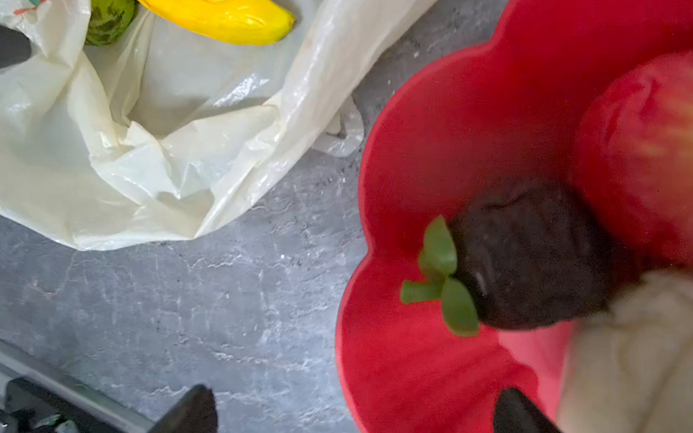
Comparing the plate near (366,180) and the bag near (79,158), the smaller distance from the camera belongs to the plate.
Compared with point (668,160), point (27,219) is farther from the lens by 4 in.
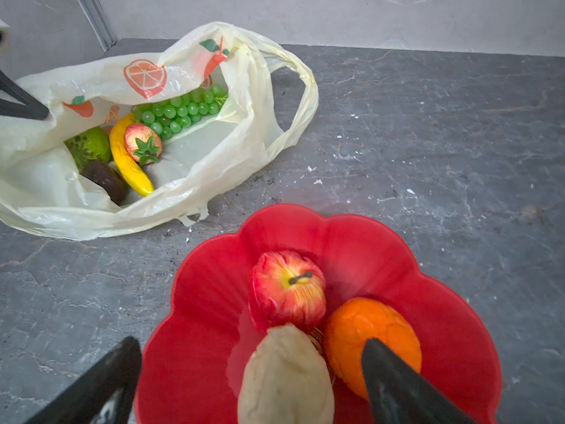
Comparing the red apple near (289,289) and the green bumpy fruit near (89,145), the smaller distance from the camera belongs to the red apple.
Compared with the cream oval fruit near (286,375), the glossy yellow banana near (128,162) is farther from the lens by 6 in.
